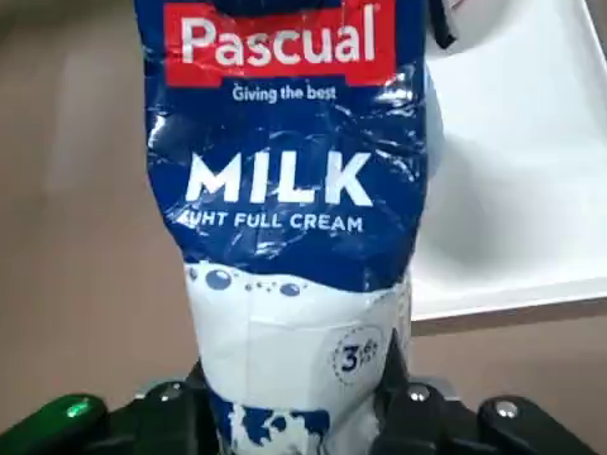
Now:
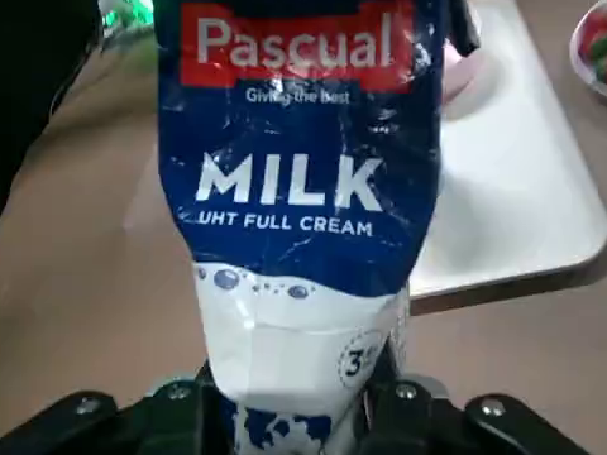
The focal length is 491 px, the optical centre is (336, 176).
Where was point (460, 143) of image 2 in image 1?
[460, 86]
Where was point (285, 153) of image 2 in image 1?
moved
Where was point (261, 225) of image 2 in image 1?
moved
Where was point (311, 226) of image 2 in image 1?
moved
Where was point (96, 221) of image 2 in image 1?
[14, 182]
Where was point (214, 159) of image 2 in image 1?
moved
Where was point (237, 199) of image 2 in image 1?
moved
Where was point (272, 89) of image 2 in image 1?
moved
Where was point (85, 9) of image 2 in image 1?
out of view
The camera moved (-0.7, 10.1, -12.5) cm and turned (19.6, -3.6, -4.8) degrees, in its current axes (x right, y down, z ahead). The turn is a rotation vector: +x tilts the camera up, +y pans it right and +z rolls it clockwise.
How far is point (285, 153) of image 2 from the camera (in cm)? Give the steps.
Same point in image 1: it moved, so can't triangulate
Estimated depth ≈ 10.3 cm
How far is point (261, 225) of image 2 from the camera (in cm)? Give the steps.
Same point in image 1: it moved, so can't triangulate
Estimated depth ≈ 10.1 cm
